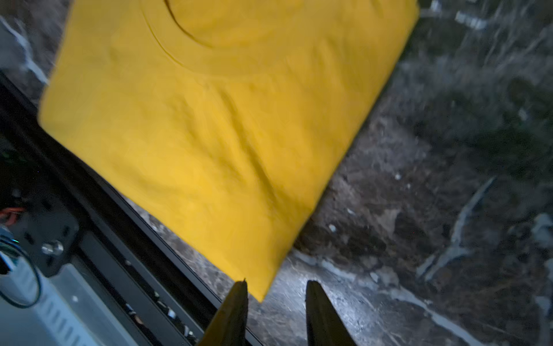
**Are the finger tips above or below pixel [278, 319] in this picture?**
above

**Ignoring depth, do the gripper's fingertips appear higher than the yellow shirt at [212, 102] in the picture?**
no

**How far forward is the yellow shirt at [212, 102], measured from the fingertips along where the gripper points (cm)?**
8.1

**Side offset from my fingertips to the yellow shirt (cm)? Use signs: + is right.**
-4.5

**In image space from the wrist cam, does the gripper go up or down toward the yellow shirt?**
up

